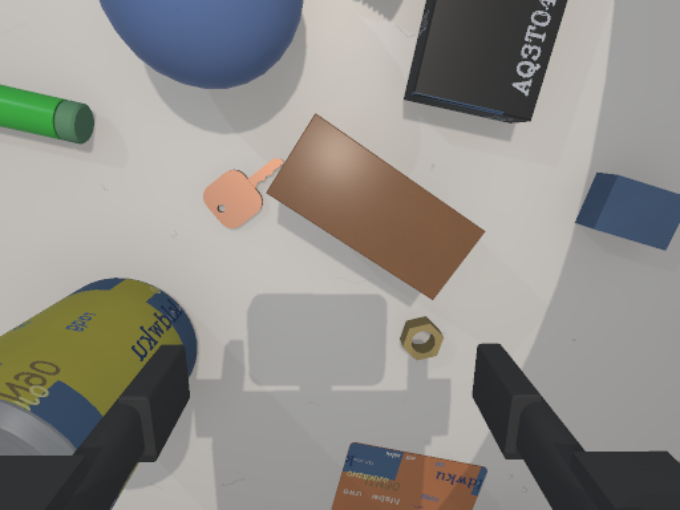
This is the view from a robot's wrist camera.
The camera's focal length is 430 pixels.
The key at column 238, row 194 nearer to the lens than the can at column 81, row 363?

no

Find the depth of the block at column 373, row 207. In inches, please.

6.4 in

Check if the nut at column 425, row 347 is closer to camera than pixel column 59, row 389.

no

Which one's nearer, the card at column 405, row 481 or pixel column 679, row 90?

pixel column 679, row 90

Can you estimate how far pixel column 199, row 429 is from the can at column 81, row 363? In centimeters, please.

11.7 cm

